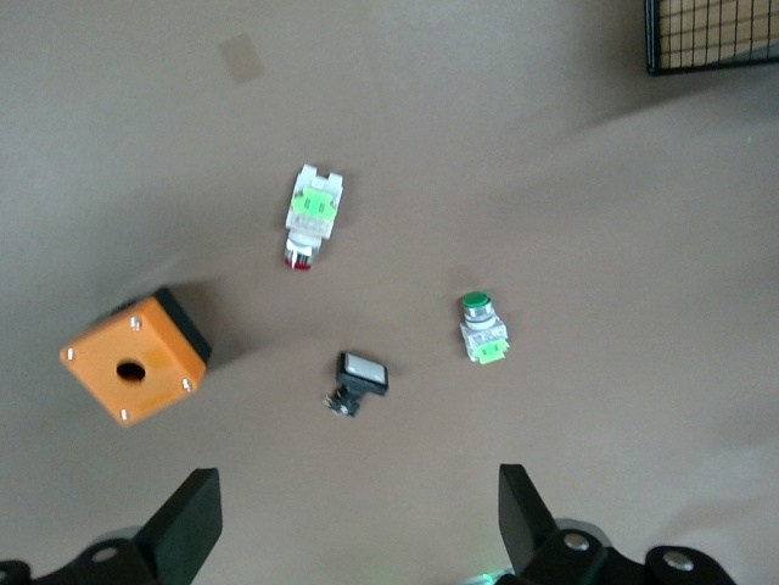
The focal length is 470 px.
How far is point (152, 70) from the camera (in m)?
0.346
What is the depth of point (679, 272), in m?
0.482
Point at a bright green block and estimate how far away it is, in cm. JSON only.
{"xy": [314, 204], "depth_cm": 37.5}
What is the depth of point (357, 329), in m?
0.451
